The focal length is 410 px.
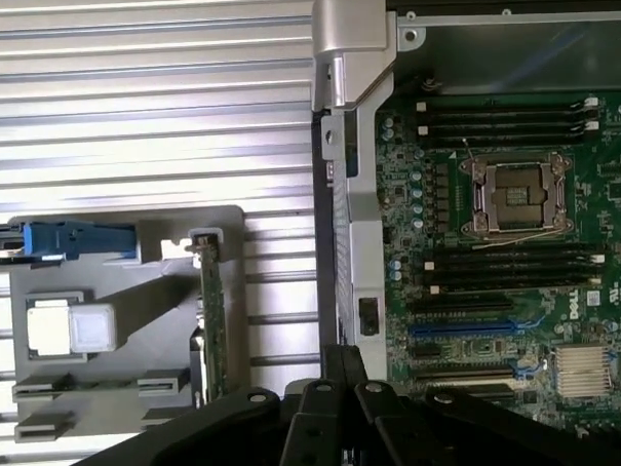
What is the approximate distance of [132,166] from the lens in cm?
37.9

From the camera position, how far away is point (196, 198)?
1.243 feet

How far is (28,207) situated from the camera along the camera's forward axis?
0.378 meters

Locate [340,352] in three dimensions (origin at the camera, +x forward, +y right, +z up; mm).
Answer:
(155, 11, -46)

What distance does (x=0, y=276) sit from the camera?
1.240ft

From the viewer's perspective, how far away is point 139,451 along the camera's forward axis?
83mm

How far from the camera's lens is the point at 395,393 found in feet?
0.373

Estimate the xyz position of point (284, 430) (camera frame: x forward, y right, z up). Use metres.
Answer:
(0.105, -0.007, -0.051)

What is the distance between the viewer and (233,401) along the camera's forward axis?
0.105 meters

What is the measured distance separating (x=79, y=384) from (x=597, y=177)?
50.7 centimetres

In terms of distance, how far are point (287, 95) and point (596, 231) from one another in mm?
305

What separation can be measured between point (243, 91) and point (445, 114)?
0.184 m

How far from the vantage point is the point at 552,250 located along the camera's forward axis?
0.356 metres

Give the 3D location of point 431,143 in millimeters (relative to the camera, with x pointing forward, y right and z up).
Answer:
(354, 106, 79)

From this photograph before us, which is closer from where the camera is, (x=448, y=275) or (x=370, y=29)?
(x=370, y=29)

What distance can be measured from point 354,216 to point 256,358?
0.226 m

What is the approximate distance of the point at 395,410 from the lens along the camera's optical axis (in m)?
0.102

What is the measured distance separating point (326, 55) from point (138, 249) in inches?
8.75

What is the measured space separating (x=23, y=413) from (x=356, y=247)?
37.1 centimetres

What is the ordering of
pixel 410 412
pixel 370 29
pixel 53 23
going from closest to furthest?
pixel 410 412 → pixel 370 29 → pixel 53 23

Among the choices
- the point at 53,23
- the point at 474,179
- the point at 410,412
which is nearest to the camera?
the point at 410,412

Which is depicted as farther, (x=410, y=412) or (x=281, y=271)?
(x=281, y=271)
